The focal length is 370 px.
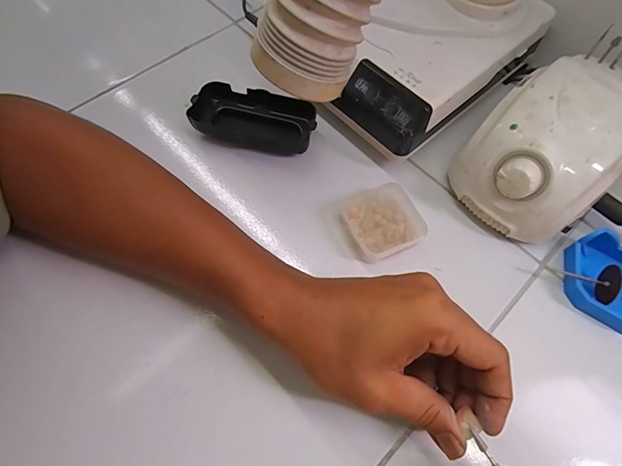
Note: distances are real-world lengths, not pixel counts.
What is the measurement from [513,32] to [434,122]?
0.112 m

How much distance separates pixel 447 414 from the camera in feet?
0.690

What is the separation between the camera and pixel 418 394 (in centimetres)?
21.0

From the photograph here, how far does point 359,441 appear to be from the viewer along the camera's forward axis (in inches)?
9.44

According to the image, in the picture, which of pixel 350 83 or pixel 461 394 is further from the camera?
pixel 350 83

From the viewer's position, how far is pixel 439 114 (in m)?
0.295

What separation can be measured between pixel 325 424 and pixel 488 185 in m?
0.212

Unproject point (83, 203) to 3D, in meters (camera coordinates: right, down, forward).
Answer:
(-0.144, -0.019, 0.240)

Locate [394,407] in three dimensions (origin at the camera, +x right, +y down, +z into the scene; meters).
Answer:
(0.046, 0.096, 0.201)

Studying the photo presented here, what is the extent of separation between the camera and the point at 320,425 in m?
0.243

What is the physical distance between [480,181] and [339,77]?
0.467ft

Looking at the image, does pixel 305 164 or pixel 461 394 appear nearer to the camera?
pixel 461 394

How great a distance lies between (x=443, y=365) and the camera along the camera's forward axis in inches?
9.27

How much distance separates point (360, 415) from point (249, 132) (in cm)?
25.7

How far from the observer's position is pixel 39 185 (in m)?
0.242

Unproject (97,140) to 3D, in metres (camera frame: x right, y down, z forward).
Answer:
(-0.150, -0.065, 0.264)

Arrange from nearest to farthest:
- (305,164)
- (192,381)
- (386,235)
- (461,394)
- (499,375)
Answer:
(499,375), (461,394), (192,381), (386,235), (305,164)

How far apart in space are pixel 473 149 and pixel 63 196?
29.5 cm

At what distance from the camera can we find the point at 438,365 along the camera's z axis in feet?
0.779

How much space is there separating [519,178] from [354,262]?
0.134m

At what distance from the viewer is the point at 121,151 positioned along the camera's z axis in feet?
0.879

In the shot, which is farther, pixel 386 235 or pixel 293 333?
pixel 386 235

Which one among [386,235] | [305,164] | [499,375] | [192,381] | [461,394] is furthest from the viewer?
[305,164]
